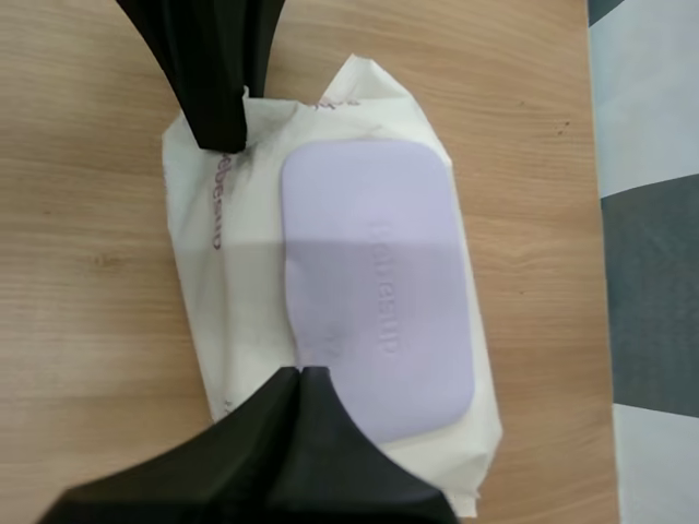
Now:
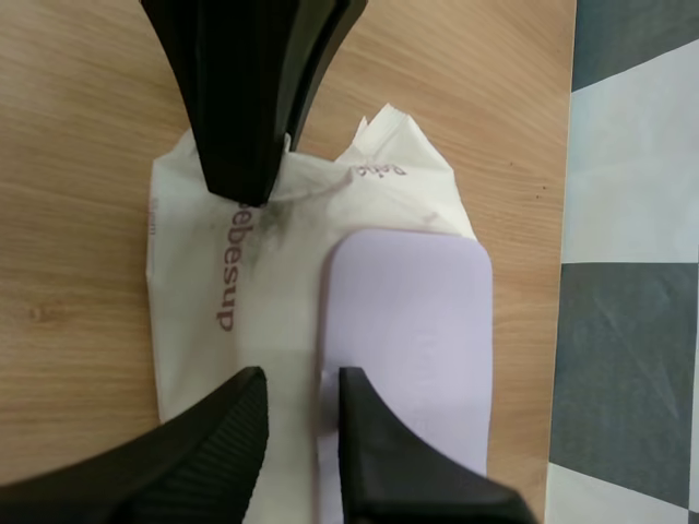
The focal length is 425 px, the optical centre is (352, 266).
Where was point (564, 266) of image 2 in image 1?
[603, 200]
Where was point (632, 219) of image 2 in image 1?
[669, 135]
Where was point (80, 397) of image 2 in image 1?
[137, 324]
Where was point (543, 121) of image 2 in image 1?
[555, 58]
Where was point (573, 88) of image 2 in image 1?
[591, 22]
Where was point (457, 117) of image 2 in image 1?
[454, 68]
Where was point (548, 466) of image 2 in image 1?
[613, 407]
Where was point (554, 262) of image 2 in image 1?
[590, 196]
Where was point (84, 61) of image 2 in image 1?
[116, 71]
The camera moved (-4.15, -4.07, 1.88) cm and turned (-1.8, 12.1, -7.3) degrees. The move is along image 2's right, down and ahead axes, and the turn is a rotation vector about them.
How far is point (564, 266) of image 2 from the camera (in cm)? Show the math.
Match in image 1: (603, 200)
Lens distortion: small
Corrected for the turn = (603, 200) rotated by (1.8, -12.1, 7.3) degrees = (501, 217)
Shift in x = 501 - 564 = -63 px
Pixels from centre = 501 - 352 = 149 px
Depth = (focal length × move right - pixels from centre × move ahead) / shift = (425 × (-4.15) - 149 × 1.88) / (-63) = (-1763.75 - 280.12) / (-63) = -2043.87 / (-63) = 32.4 cm
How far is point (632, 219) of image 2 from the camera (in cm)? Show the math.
Match in image 1: (669, 135)
Lens distortion: small
Corrected for the turn = (669, 135) rotated by (1.8, -12.1, 7.3) degrees = (561, 169)
Shift in x = 561 - 632 = -71 px
Pixels from centre = 561 - 352 = 209 px
Depth = (focal length × move right - pixels from centre × move ahead) / shift = (425 × (-4.15) - 209 × 1.88) / (-71) = (-1763.75 - 392.92) / (-71) = -2156.67 / (-71) = 30.4 cm
